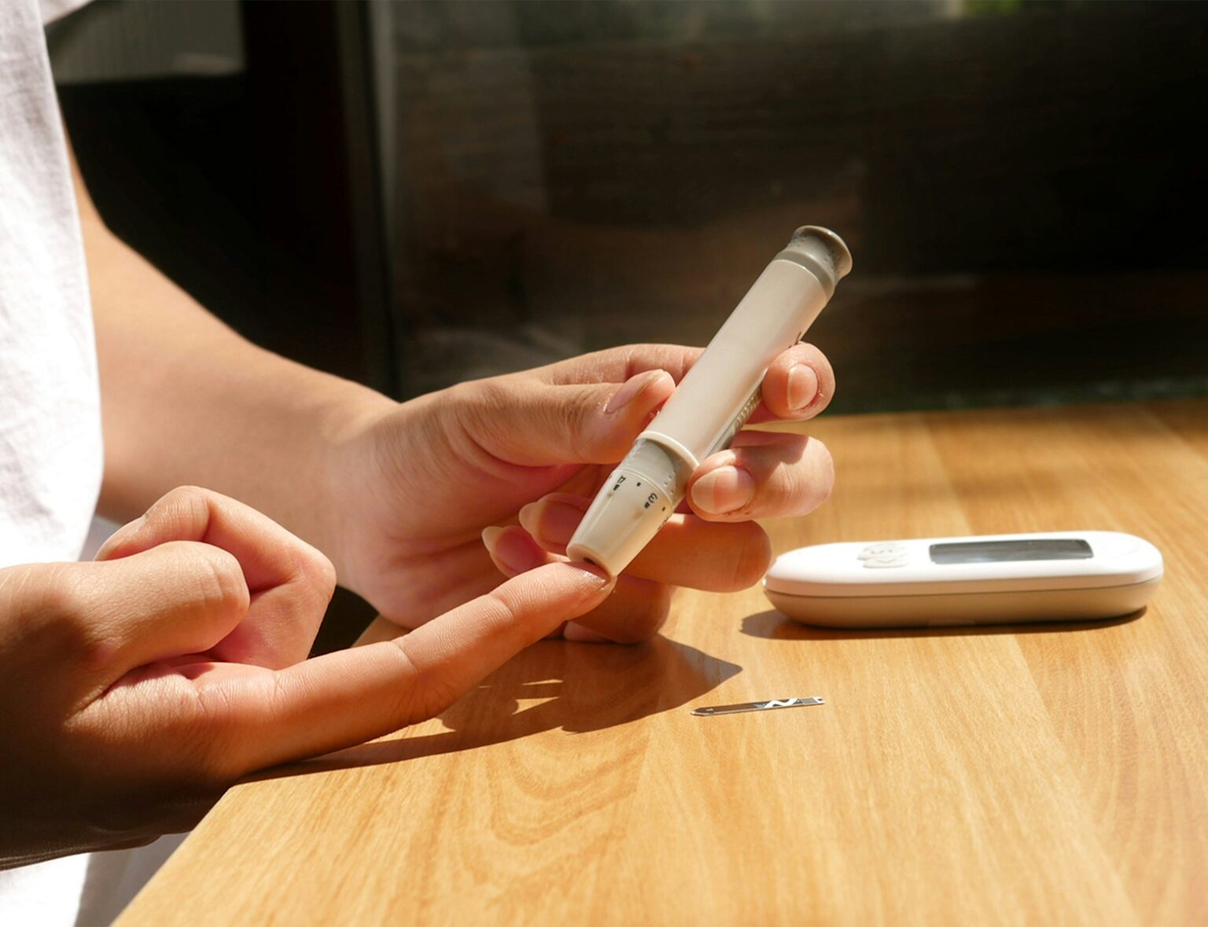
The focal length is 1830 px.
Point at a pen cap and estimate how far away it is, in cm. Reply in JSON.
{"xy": [819, 255], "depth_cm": 44.0}
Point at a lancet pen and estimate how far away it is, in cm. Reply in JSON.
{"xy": [709, 399], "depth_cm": 42.6}
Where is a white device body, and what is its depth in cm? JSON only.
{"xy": [966, 579], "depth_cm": 45.0}
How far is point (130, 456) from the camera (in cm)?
57.7
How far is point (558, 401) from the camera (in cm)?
44.5
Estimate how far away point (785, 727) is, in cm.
40.0
